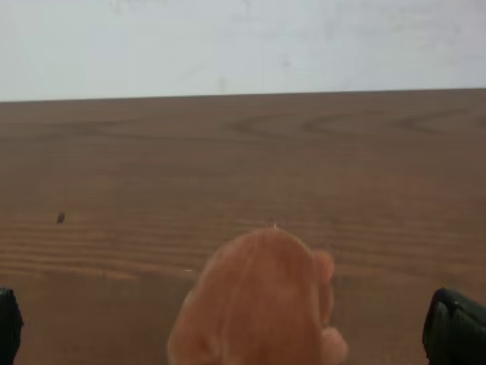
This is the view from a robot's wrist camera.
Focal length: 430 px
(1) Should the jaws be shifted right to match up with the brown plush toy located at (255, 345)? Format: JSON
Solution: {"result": true}
